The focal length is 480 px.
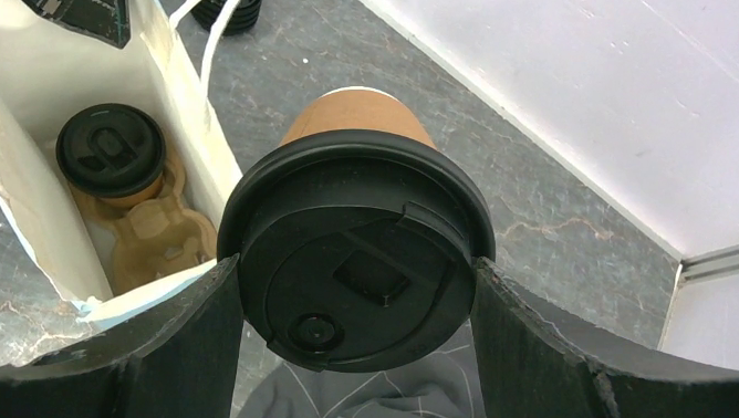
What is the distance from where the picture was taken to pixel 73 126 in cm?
40.7

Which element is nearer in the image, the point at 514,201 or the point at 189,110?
the point at 189,110

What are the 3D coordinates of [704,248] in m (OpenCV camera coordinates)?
(0.517, 0.061, 0.738)

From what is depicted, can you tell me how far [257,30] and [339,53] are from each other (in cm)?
11.5

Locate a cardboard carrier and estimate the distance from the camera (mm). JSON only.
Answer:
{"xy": [154, 237], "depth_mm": 457}

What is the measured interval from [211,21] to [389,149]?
55.2cm

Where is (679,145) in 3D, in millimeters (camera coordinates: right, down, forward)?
(417, -85, 643)

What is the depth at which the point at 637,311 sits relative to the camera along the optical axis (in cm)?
68.7

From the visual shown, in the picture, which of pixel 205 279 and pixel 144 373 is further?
pixel 205 279

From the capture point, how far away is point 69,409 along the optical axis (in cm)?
5.5

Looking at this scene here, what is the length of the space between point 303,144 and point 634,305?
0.70 m

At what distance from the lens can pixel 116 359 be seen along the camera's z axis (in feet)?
0.23

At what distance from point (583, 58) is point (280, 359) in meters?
0.54

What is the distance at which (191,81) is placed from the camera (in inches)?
12.28

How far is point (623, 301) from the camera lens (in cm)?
68.5

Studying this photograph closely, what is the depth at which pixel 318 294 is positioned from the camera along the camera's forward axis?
143mm

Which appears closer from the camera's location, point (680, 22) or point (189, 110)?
point (189, 110)

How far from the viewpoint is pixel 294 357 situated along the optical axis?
159mm
